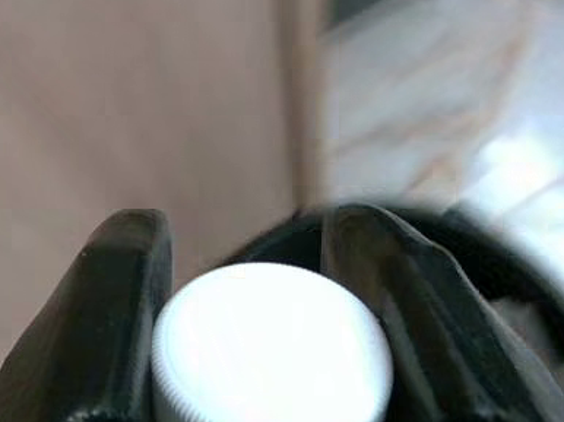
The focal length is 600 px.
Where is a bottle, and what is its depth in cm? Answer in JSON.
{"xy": [272, 359], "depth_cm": 6.6}
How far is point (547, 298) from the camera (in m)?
0.415
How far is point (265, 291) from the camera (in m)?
0.075
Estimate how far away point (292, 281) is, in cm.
7.7
